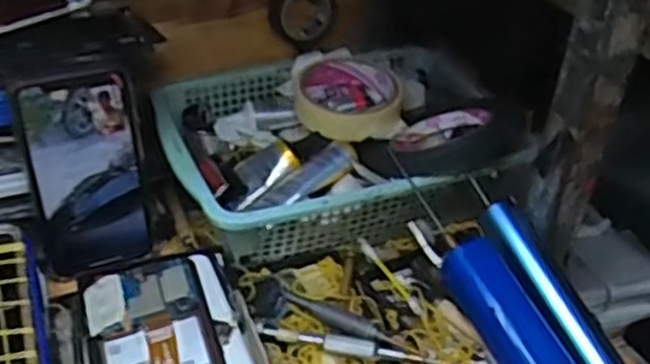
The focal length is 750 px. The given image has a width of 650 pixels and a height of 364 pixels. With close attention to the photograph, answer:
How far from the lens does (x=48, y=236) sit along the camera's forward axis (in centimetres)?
50.9

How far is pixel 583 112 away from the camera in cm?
44.1

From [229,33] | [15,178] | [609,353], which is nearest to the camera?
[609,353]

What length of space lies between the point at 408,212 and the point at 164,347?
20.0cm

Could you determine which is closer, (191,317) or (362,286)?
(191,317)

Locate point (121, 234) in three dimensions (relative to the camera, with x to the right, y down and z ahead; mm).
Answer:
(-142, 37, 523)

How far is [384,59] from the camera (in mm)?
661

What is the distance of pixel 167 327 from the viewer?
44.5 cm

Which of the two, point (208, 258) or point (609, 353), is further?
point (208, 258)

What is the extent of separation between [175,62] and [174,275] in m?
0.200

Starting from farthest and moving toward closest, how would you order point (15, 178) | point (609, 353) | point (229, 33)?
point (229, 33), point (15, 178), point (609, 353)

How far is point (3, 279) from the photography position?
1.491 ft

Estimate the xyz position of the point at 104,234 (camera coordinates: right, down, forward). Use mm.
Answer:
(-152, 36, 518)

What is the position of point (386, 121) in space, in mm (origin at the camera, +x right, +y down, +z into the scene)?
(48, -48, 592)

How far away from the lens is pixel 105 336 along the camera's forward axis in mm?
445

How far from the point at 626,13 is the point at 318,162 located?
23.7 centimetres

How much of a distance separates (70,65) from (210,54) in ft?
0.495

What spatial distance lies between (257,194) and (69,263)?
139 mm

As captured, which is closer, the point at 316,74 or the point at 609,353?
the point at 609,353

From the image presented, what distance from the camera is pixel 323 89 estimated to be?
631 mm

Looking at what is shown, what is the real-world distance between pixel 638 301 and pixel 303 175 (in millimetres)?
325

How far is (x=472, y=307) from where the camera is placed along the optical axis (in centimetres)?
46.5

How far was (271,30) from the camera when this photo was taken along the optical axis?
23.89 inches
